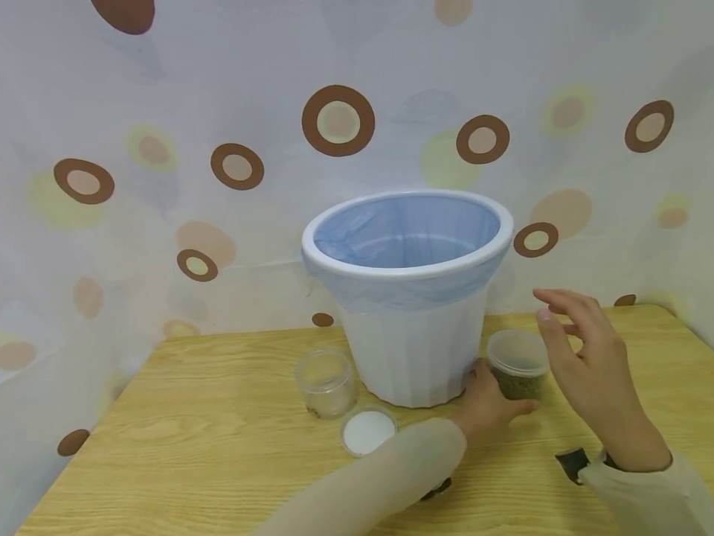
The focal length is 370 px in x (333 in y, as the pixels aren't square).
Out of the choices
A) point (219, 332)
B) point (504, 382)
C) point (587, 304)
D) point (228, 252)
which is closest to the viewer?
point (587, 304)

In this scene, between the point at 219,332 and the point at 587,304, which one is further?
the point at 219,332

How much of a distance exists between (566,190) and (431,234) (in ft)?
0.72

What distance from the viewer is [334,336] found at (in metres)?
0.70

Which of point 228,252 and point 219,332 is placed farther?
point 219,332

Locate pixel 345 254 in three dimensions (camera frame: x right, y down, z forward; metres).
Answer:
(-0.017, -0.021, 0.531)

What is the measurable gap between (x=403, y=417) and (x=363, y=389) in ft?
0.26

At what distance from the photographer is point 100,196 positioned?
22.48 inches

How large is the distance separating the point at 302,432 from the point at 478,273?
0.36 meters

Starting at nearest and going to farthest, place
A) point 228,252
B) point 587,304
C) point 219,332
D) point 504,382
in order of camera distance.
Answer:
point 587,304, point 504,382, point 228,252, point 219,332

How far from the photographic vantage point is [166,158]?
564mm

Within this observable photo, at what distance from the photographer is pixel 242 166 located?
0.53 m

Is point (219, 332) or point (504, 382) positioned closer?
point (504, 382)

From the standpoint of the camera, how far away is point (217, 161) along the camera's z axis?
53.1 cm

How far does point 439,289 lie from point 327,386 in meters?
0.28

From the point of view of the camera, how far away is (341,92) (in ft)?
1.61

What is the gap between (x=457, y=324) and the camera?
441 mm

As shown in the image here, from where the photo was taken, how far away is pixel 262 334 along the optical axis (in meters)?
0.74

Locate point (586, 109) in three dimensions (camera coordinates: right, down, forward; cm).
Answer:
(31.2, -23.9, 48.7)

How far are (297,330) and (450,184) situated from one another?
42.0 cm

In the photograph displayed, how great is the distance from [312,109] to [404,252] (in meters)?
0.27

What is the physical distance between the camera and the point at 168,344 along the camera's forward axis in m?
0.77

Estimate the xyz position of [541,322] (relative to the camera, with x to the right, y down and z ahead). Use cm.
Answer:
(16.4, 5.4, 32.0)
